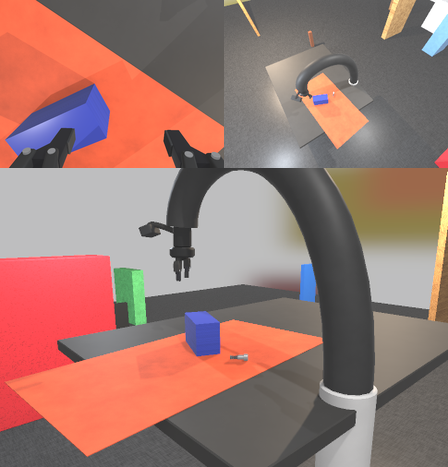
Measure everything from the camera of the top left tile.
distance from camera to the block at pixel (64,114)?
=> Approx. 8.6 inches
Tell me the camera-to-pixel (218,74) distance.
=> Approx. 10.5 inches
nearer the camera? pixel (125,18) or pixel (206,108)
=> Pixel (125,18)
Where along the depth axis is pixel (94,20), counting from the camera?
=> Approx. 9.9 inches
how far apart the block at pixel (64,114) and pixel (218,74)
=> Approx. 9.3 inches
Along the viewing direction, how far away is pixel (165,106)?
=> Approx. 11.3 inches
